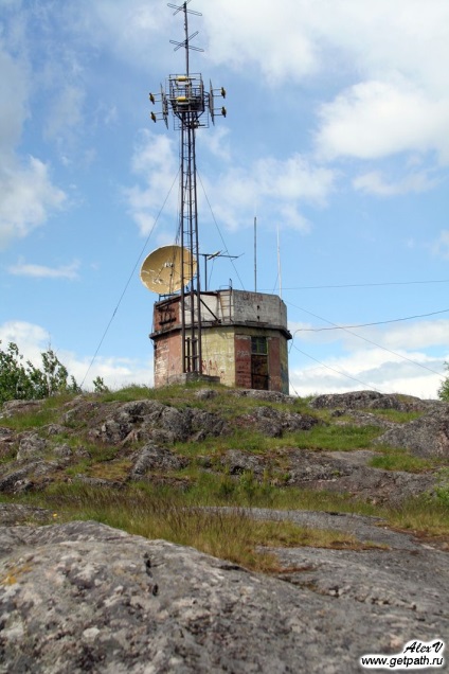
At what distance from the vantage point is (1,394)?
179ft

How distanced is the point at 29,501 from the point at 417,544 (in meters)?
8.43

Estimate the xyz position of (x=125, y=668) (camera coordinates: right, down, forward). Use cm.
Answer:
(-59, 196, 383)

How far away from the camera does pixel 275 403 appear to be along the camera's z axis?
2738 cm

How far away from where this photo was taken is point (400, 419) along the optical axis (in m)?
26.5

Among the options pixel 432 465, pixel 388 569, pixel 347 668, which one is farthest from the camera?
pixel 432 465

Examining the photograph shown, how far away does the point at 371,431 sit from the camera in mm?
24594

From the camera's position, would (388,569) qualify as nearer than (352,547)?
Yes

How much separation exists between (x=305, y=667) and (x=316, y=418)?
22.6m

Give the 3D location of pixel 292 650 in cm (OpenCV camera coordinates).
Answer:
(42, 191, 396)

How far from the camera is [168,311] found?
36594mm

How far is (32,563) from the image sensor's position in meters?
4.90

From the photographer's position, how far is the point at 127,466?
790 inches

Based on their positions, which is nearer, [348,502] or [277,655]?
[277,655]

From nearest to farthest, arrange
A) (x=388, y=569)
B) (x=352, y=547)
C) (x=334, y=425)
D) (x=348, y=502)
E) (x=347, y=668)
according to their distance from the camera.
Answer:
(x=347, y=668)
(x=388, y=569)
(x=352, y=547)
(x=348, y=502)
(x=334, y=425)

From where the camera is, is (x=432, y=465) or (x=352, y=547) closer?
(x=352, y=547)

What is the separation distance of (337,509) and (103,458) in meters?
9.64

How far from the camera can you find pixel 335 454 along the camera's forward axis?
71.0 ft

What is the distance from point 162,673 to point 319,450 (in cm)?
1892

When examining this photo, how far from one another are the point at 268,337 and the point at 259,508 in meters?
23.7

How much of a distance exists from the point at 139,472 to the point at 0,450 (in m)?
5.86

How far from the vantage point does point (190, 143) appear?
34375 millimetres

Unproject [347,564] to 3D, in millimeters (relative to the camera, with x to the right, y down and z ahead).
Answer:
(1175, 2164, 6160)
